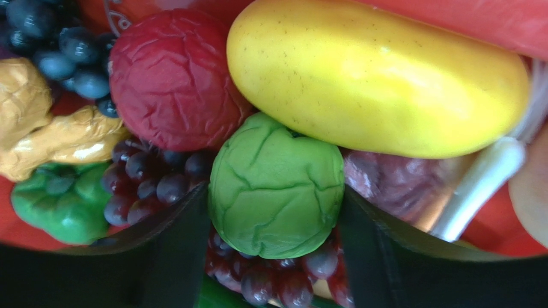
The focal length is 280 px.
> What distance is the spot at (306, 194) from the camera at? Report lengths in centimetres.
11.2 centimetres
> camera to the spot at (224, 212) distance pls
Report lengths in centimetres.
11.8 centimetres
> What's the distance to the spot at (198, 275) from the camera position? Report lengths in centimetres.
11.3 centimetres
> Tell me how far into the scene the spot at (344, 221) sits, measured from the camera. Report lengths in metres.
0.126 metres
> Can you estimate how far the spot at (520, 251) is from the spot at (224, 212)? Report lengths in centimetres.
20.5 centimetres
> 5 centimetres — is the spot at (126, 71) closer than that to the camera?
no
